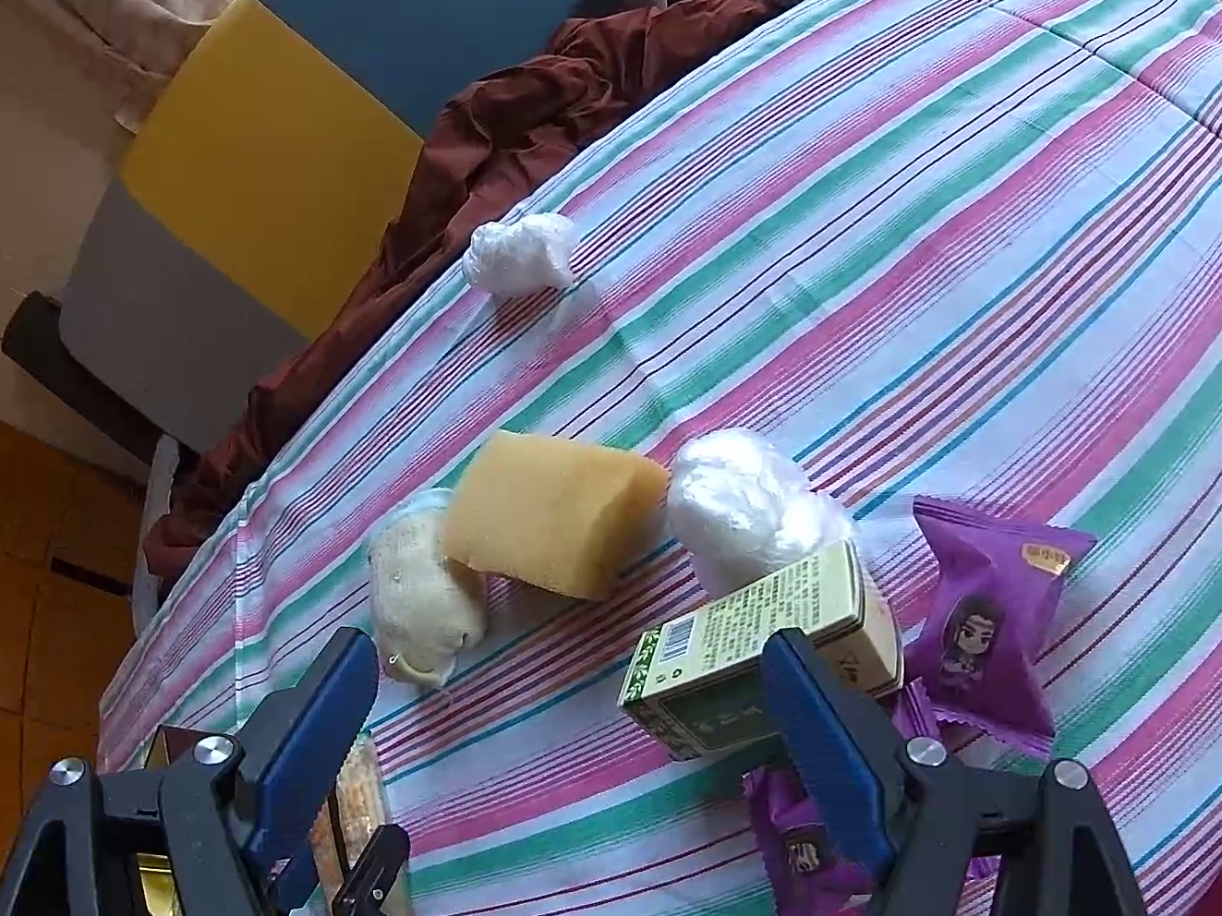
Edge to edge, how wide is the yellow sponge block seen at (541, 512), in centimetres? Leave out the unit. 5.3
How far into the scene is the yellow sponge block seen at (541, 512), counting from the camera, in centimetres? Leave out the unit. 19.8
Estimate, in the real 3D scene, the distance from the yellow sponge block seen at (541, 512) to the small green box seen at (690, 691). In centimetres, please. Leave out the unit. 8.6
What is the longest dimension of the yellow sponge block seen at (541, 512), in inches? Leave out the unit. 3.0
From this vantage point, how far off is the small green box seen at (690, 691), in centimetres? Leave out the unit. 13.4
